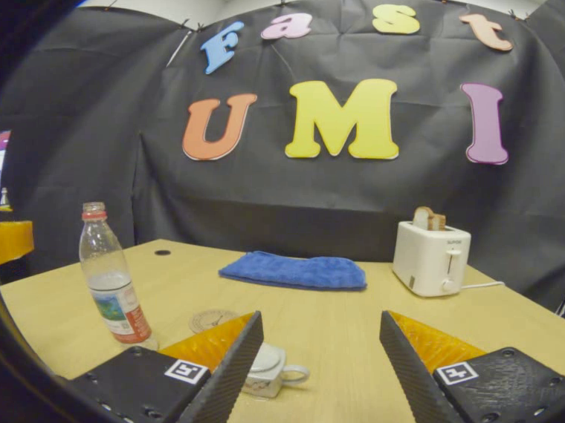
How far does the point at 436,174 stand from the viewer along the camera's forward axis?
60.6 cm

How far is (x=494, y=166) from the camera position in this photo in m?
0.519

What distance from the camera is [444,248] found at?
414 millimetres

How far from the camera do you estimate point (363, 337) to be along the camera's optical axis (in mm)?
320

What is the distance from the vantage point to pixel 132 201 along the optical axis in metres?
0.896

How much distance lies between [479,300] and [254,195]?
73.5 centimetres

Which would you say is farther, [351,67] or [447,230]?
[351,67]

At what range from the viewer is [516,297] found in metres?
0.328

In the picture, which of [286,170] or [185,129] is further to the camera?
[185,129]

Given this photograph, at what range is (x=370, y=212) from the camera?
694 millimetres

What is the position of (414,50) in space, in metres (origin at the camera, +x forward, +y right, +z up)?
(0.592, 0.425, 0.661)

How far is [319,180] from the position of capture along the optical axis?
74.7cm

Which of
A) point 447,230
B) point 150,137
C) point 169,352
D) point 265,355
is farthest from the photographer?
point 150,137

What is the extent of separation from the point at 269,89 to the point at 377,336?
2.962 ft

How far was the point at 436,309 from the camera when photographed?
1.234ft

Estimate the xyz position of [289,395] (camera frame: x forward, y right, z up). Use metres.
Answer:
(0.199, -0.003, -0.230)

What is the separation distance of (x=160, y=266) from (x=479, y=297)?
0.837 meters

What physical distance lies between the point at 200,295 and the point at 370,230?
0.524 m

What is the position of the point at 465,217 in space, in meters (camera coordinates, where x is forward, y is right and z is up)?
(0.597, 0.551, -0.009)

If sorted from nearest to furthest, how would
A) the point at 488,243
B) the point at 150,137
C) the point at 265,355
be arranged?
the point at 265,355 → the point at 488,243 → the point at 150,137

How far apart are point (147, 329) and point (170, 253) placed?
58.2cm

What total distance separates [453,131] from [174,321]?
0.869m

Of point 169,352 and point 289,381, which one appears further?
point 289,381
